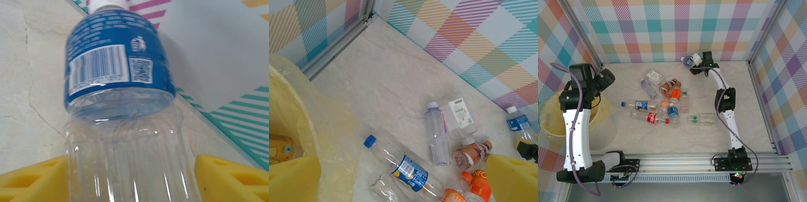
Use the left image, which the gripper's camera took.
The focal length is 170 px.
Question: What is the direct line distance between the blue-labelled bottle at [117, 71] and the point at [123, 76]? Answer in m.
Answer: It's about 0.004 metres.

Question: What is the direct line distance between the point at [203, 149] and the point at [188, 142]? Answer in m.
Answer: It's about 0.015 metres.

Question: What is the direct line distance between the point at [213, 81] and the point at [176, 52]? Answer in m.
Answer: It's about 0.038 metres.

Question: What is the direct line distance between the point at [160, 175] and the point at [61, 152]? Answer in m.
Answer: It's about 0.072 metres.

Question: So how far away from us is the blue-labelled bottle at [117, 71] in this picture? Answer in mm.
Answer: Roughly 77 millimetres.

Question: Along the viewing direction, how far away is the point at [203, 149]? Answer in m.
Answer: 0.136 metres.

